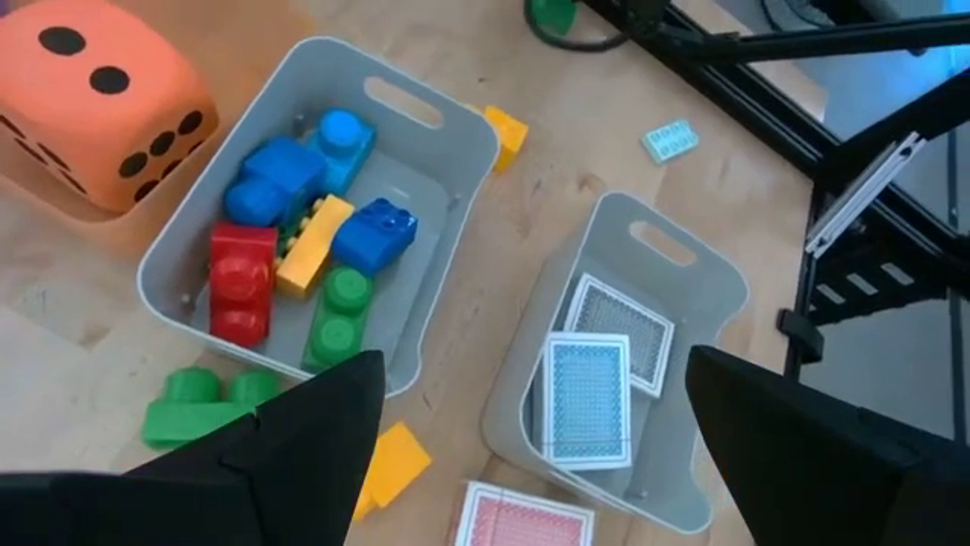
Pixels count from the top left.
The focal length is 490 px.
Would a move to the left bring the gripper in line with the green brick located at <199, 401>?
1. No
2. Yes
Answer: 2
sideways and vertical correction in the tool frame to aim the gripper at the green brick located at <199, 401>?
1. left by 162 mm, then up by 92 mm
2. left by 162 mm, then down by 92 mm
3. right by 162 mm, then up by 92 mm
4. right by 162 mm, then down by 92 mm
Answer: 2
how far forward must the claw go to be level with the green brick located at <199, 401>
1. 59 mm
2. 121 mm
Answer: 2
